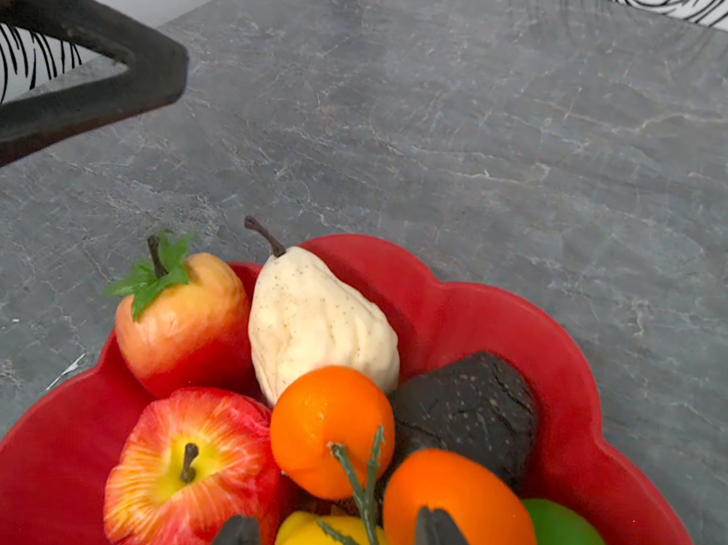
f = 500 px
From the camera's perspective, if the gripper moves sideways to knock the red apple at <188, 485> aside, is the gripper side farthest from the red apple at <188, 485> its left or right?
right
Which side of the photo, bottom or top, should a crop start from so that the strawberry at <180, 322> disappears before the red apple at <188, 485>?
top
Which of the dark avocado at <473, 408> or the strawberry at <180, 322> would a wiper moving downward from the image's top border reach sooner?
the strawberry
Relative to the gripper in the camera image, which side does the strawberry at <180, 322> occupy, right or left?
left
Viewing this image upside down (turned, not mirrored), which side of the red apple at <188, 485> is the dark avocado at <473, 408> on, right or left?
left
Suppose a robot must pull the strawberry at <180, 322>, not push it, so it ends up further off-centre in the image. Which side of the strawberry at <180, 322> should the gripper hold, right or left?
left
